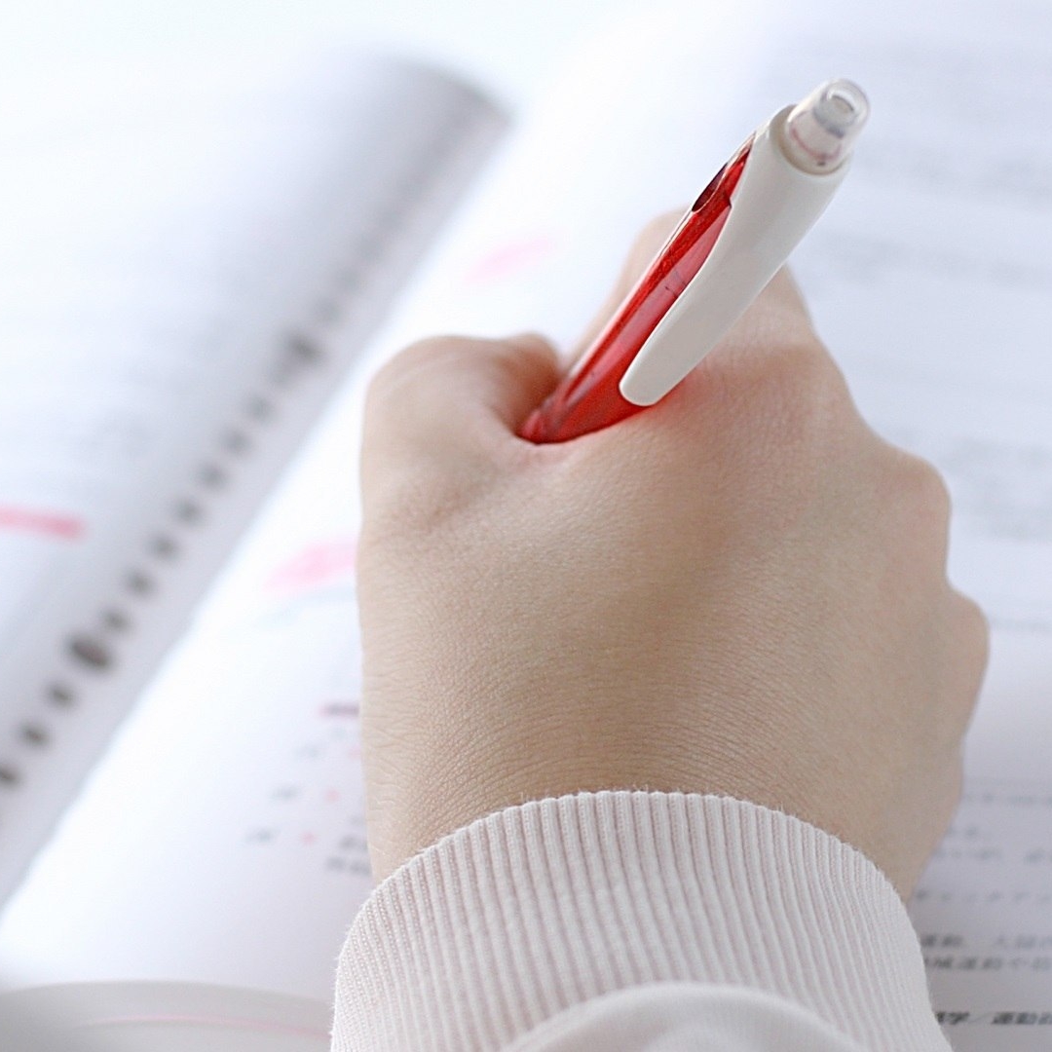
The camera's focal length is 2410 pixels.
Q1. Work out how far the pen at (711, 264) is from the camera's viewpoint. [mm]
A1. Roughly 308 millimeters

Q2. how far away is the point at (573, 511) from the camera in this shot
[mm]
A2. Roughly 321 millimeters

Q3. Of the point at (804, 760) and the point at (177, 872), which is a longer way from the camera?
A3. The point at (177, 872)

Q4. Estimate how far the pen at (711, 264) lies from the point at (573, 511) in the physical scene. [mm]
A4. Roughly 39 millimeters

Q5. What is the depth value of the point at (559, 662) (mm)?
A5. Roughly 303 millimeters

